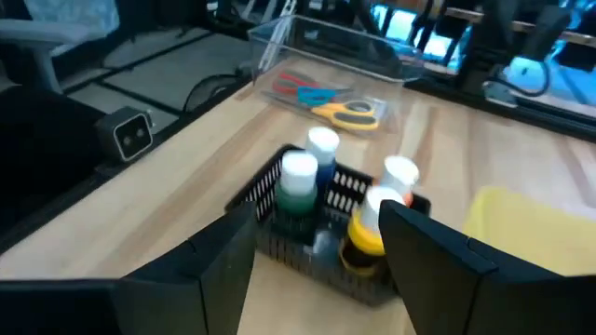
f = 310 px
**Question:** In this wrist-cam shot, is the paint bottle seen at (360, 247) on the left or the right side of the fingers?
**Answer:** right

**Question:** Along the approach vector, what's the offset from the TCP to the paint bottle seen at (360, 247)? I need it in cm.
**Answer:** 8.8 centimeters

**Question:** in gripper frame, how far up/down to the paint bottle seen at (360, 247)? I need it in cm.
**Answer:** down by 7.7 centimeters

